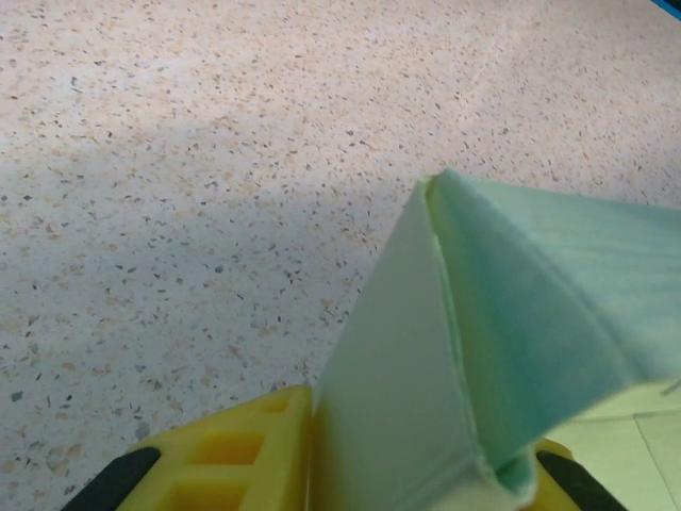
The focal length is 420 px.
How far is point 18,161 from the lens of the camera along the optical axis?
0.17m

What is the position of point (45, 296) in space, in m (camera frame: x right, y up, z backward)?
(-0.103, -0.015, -0.143)

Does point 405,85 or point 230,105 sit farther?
point 405,85

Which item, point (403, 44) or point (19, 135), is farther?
point (403, 44)

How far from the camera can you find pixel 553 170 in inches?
10.08

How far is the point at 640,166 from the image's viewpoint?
0.931 feet

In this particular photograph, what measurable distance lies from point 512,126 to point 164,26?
225mm

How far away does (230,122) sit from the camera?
8.29 inches

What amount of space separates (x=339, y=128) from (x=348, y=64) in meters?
0.06

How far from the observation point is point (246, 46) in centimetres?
24.9

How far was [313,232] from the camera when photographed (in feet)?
0.61

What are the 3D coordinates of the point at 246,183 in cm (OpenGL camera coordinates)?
(-4.4, 3.3, -19.2)

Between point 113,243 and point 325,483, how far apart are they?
12.6cm

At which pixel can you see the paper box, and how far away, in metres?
(415, 351), 0.067 metres

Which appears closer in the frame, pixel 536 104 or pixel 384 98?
pixel 384 98

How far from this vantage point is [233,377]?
0.14 metres

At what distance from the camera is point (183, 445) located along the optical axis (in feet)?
0.21

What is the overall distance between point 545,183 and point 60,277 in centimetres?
25.0
